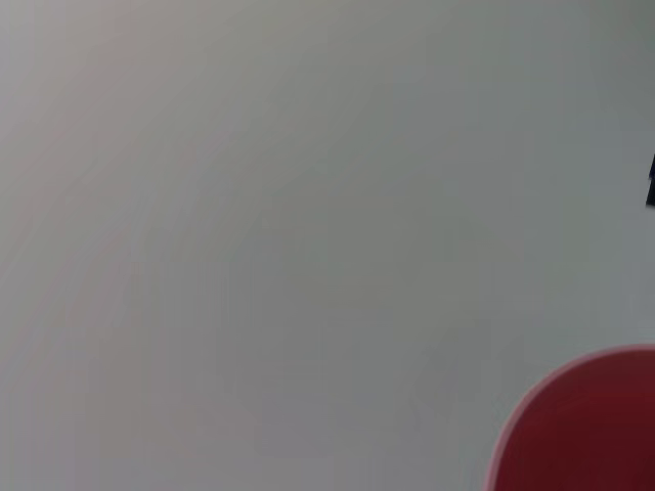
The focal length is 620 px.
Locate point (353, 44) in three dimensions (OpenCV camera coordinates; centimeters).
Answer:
(2.5, -15.8, 48.4)

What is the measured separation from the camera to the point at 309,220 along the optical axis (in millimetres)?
454

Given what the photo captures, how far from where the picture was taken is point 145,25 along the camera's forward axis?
0.475 metres

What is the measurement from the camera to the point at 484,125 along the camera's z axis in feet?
1.606

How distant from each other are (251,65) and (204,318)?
0.634 ft

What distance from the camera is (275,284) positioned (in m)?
0.443

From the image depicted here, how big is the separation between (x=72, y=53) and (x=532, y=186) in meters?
0.364

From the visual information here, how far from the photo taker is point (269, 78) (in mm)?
473

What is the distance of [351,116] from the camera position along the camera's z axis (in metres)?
0.473

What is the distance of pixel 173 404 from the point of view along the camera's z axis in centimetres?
43.4

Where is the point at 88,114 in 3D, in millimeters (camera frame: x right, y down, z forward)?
(-169, -98, 457)

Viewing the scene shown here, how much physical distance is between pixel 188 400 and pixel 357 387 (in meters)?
0.120

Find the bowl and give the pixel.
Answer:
[583, 429]

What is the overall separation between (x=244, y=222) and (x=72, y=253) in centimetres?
12.0

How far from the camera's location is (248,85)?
0.470m
